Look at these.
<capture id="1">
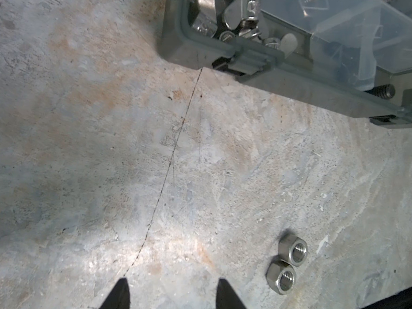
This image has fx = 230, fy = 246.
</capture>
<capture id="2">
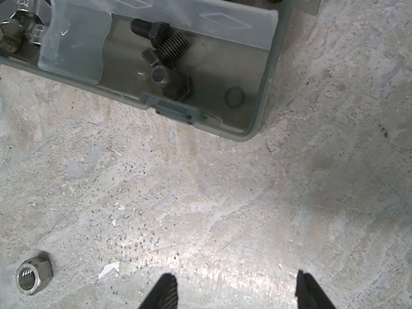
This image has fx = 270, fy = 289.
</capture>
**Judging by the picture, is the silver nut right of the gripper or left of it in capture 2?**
Left

